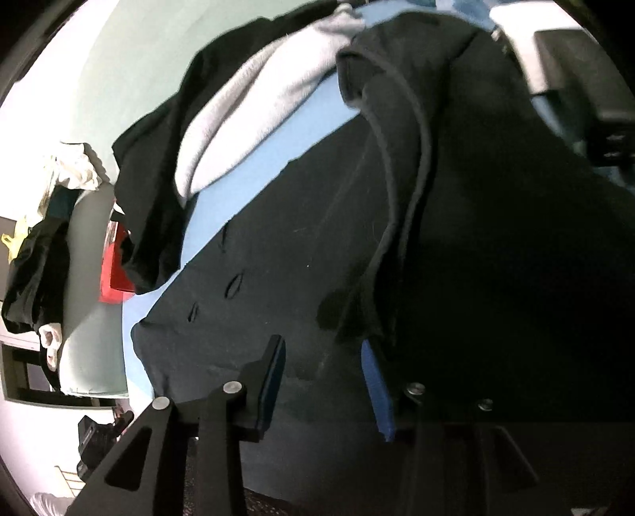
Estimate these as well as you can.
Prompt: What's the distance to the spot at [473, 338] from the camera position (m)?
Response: 0.107 meters

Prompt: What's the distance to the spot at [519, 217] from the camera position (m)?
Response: 0.096 meters

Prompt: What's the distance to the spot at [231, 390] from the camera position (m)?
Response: 0.076 meters

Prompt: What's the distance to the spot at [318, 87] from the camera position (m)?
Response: 0.201 meters

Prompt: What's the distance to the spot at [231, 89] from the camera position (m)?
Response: 0.210 meters

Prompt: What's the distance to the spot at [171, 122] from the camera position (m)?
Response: 0.236 meters

